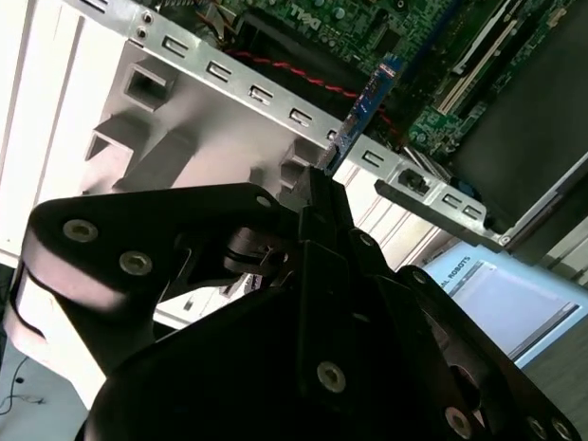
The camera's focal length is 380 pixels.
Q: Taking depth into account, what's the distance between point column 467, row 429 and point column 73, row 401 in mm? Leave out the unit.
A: 2077
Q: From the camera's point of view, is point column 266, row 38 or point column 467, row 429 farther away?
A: point column 266, row 38
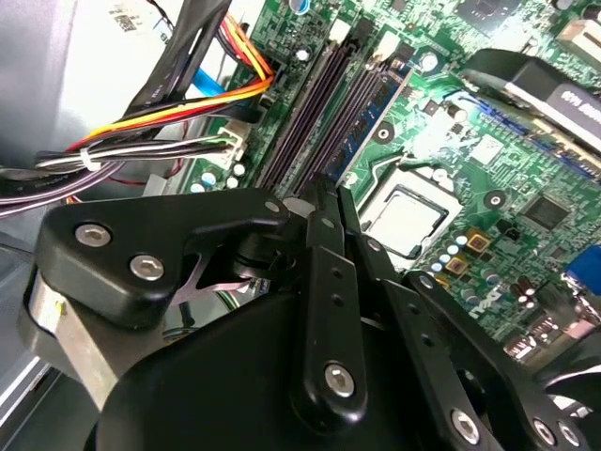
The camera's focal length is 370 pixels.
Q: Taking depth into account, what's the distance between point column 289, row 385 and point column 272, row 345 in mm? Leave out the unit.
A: 10
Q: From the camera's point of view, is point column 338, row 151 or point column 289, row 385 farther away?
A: point column 338, row 151
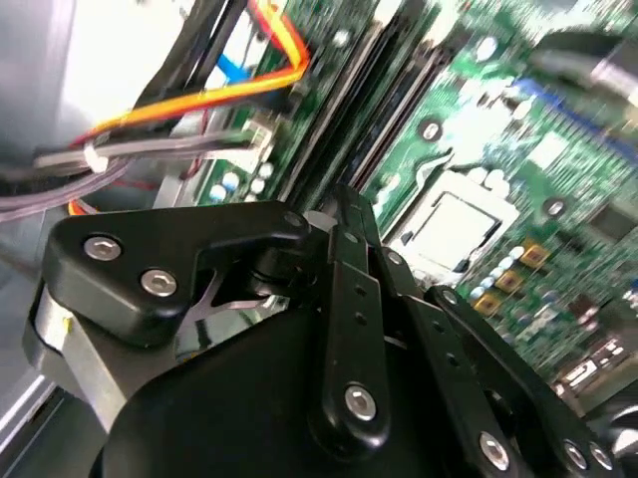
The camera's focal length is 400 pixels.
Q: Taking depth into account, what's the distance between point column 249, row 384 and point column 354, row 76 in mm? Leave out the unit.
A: 133
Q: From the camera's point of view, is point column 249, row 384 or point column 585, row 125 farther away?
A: point column 585, row 125
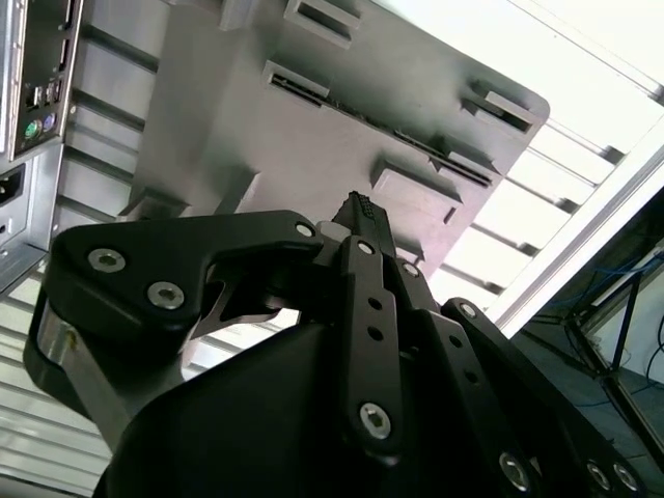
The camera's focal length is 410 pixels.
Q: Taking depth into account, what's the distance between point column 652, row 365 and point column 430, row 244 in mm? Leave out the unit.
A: 1469
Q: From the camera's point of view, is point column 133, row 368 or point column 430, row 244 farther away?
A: point column 430, row 244
